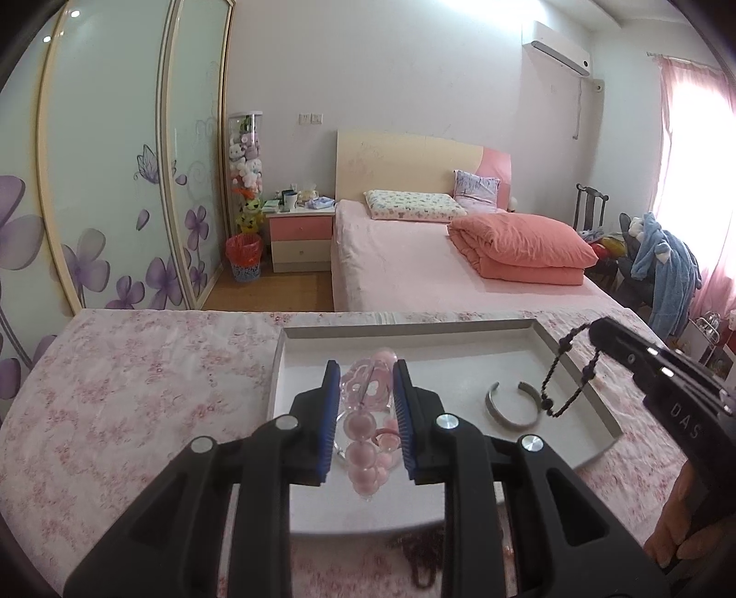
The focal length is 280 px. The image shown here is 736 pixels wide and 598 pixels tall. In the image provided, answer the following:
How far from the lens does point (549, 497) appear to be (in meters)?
0.042

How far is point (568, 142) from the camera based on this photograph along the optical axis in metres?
2.004

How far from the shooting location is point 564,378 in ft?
0.892

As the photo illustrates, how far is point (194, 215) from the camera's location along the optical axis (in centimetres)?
145.9

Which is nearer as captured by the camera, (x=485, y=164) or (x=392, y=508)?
(x=392, y=508)

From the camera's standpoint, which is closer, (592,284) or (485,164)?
(592,284)

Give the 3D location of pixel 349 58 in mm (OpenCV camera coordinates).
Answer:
(-131, -1799, 1529)

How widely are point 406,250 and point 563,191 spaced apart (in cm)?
227.4

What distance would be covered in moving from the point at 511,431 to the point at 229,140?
2177mm

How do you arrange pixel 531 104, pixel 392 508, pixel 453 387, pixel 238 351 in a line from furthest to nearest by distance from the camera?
pixel 531 104
pixel 238 351
pixel 453 387
pixel 392 508

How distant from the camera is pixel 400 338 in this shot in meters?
0.317

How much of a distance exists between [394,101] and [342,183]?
2.582ft

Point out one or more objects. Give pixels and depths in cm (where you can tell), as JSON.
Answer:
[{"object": "silver cuff bangle", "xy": [511, 410]}, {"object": "bed", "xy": [414, 257], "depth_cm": 131.0}, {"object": "pink bead bracelet", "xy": [366, 442]}, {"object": "grey tray", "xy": [414, 330], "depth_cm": 31.8}, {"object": "dark bracelet", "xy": [423, 557]}]

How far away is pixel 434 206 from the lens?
1.790m

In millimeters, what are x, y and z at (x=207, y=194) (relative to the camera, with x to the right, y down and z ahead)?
(-1095, -725, 1618)

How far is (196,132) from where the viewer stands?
1.283m

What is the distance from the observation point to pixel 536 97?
175.9 cm

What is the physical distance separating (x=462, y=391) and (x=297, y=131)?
213.0 centimetres
